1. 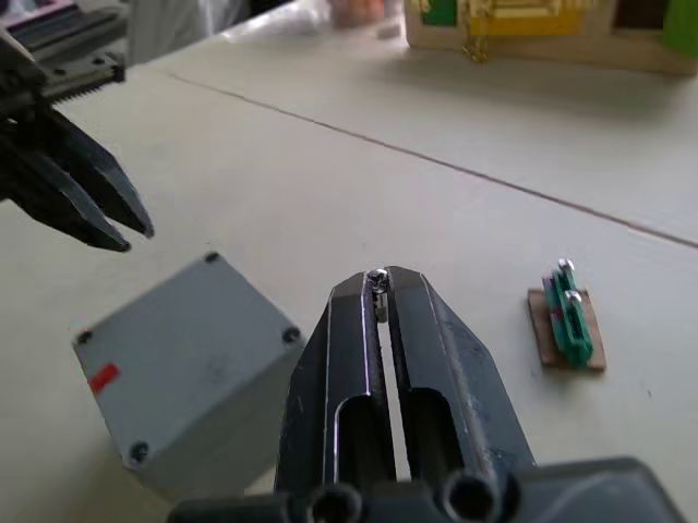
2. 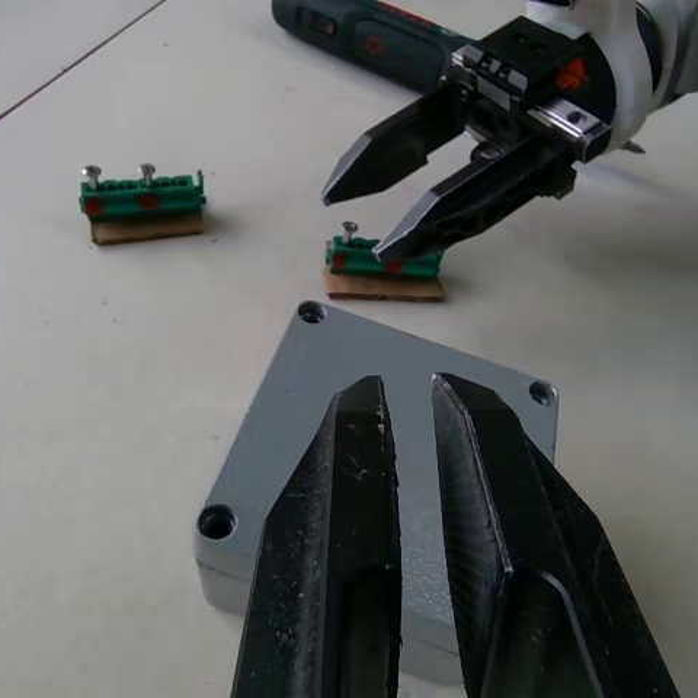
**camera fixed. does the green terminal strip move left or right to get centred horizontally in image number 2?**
Right.

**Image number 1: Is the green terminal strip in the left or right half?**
Right.

